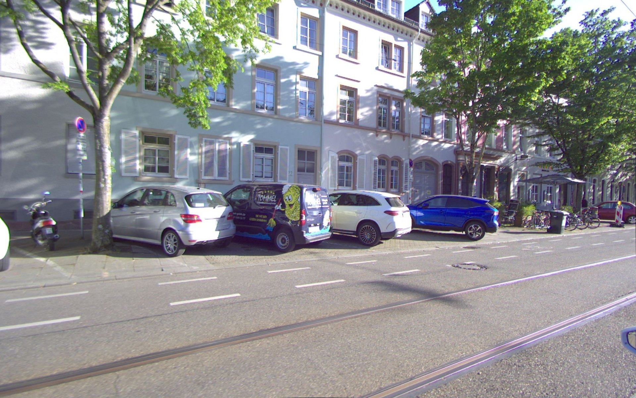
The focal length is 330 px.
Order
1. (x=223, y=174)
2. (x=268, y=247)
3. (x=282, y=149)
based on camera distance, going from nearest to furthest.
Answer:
(x=268, y=247), (x=223, y=174), (x=282, y=149)

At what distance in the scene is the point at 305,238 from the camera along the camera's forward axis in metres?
8.45

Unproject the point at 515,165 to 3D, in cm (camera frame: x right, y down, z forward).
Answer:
(1520, -267, 2540)

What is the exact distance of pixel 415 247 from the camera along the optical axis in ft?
33.5

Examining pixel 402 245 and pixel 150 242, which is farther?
pixel 402 245

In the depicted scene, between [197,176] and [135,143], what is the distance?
2.41m

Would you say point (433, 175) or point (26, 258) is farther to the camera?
point (433, 175)

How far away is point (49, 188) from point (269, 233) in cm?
771

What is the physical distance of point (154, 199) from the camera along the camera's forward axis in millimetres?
8475

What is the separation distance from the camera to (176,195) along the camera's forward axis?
7.74m

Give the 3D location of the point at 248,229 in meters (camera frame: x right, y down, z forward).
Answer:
(-2.07, 0.78, 9.39)

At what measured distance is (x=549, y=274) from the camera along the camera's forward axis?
20.7 feet

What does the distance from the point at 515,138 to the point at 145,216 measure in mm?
26691

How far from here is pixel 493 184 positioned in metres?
23.7

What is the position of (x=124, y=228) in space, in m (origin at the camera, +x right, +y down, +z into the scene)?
(-5.07, 0.67, 8.43)

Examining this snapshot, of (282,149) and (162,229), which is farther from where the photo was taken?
(282,149)

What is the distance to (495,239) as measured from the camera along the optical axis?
1242cm

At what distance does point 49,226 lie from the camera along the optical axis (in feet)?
24.8

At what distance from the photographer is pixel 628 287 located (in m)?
5.59

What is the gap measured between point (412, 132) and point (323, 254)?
43.3ft

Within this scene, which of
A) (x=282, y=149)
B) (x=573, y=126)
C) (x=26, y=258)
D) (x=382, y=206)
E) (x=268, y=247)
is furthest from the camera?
(x=573, y=126)

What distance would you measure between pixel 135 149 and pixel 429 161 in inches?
636

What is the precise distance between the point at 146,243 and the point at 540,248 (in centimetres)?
1150
